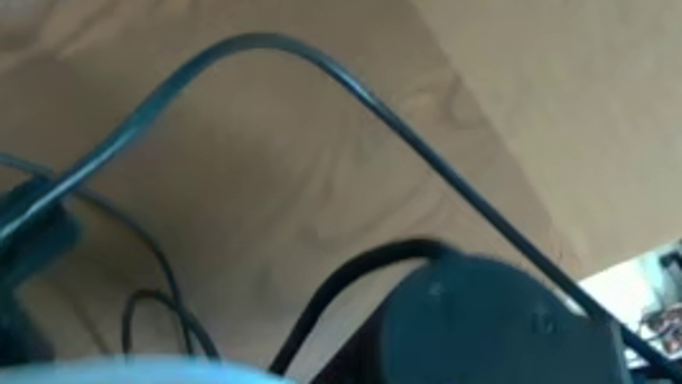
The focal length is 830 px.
Q1. Straight-line distance, the spot at pixel 609,362 to the spot at pixel 584,382 in cm? Number only.
A1. 0.9

Q2. Say the depth of the spot at pixel 237,161. [cm] Number only.
A2. 59.5

Q3. What's the distance from my viewpoint to the spot at pixel 584,382 in cm? Number only.
A3. 17.4

Q4. How long would a straight line from the spot at pixel 237,161 to the spot at pixel 505,1 be in cm? Number only.
A4. 43.2

Q5. Please report the distance between the lens and the spot at pixel 253,105. [cm] Number only.
A5. 63.5

Q6. How far does the camera sit from the spot at pixel 609,362 in cm? Number only.
A6. 17.9

Q7. Give me the depth of the spot at pixel 505,1. [cm] Number only.
A7. 89.0

Q8. How far are the spot at pixel 337,222 and the spot at pixel 253,105 from each other in cm? Number only.
A8. 11.1

